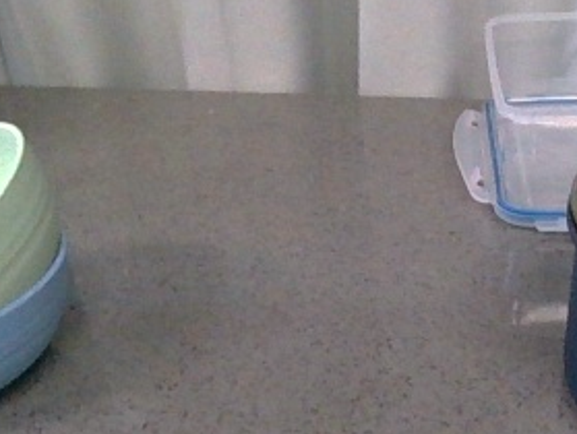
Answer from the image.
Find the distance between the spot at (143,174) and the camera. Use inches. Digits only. 23.4
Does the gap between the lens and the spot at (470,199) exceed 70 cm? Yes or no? No.
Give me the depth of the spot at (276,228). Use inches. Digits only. 20.1
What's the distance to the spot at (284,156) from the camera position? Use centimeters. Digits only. 60.7
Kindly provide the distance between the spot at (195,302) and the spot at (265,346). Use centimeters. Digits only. 5.8
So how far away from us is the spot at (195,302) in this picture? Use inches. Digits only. 17.5
